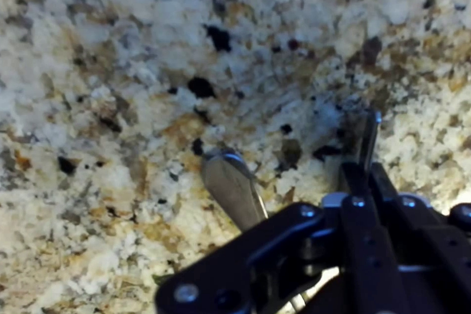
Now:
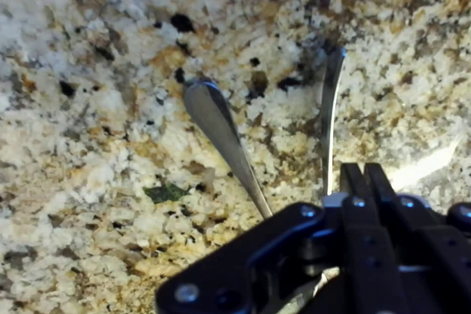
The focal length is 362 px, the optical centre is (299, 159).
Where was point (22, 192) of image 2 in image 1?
[13, 283]
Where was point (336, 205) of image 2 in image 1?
on the gripper
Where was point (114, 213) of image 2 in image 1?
[119, 305]
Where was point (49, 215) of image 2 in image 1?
[42, 309]
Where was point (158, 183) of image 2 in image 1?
[171, 270]
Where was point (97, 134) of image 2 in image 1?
[100, 216]
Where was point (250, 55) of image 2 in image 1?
[280, 121]
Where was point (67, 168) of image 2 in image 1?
[65, 255]
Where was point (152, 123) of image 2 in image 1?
[165, 201]
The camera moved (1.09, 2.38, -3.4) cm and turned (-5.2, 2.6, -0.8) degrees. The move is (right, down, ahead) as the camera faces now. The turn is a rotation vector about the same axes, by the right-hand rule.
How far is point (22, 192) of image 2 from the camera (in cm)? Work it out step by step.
In image 1: (13, 283)
Lens distortion: small
With the camera's turn undone = (13, 283) rotated by (5.2, -2.6, 0.8) degrees = (-8, 247)
Shift in y = 247 − 192 = 55 px
Pixels from centre = 247 − 159 = 88 px
Depth = (focal length × move down − pixels from centre × move ahead) / shift = (362 × 2.38 − 88 × (-3.4)) / 55 = (861.56 − (-299.2)) / 55 = 1160.76 / 55 = 21.1 cm
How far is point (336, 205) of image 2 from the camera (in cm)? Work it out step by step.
In image 1: it moves with the camera, so can't triangulate
Depth by eye ≈ 13.1 cm
